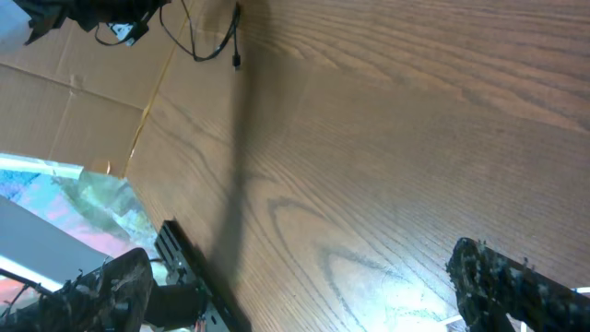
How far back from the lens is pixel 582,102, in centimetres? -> 23 cm
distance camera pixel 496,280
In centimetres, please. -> 7 cm
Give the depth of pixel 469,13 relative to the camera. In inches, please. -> 12 in
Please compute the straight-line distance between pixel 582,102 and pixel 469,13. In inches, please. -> 5 in
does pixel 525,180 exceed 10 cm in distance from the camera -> yes
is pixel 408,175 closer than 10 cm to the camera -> no
